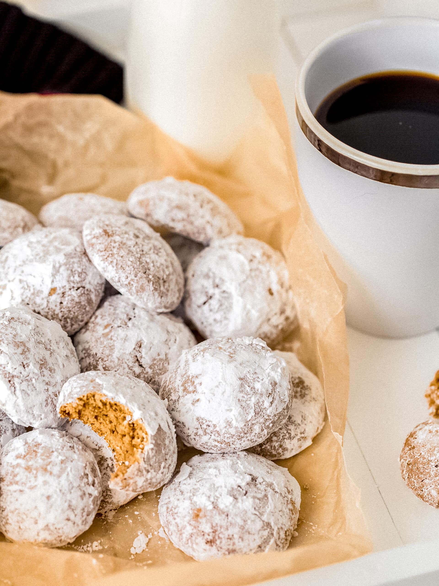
The maximum extent of the powdered sugar cookie at 230,505 is roughly 0.041 m.
The z-distance from the camera to the powdered sugar cookie at 230,505 is 0.237 m.
